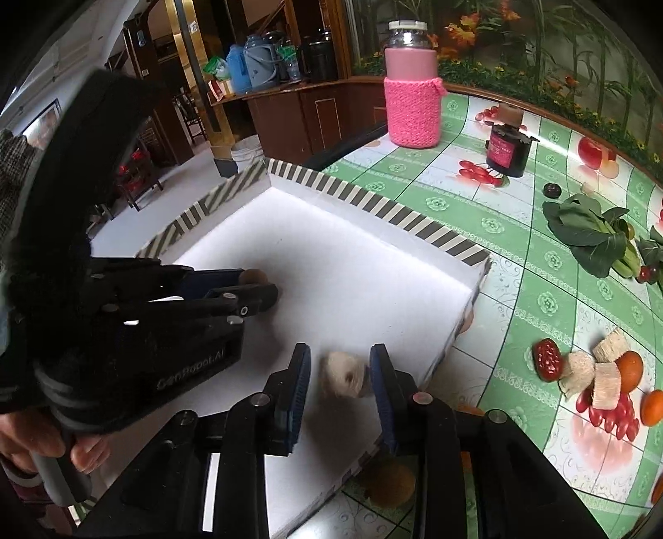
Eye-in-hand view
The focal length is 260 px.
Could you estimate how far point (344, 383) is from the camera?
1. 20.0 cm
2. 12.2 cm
2. 12.2 cm
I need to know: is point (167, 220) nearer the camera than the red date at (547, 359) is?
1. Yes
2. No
2. No
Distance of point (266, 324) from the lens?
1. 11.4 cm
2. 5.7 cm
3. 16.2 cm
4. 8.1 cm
3. 16.2 cm
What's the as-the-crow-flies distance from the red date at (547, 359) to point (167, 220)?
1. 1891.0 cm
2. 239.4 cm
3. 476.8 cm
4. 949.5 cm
2. 239.4 cm
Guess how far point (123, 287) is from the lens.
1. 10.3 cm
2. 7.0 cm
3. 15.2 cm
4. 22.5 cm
1. 10.3 cm
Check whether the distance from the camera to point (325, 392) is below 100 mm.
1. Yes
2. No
2. No
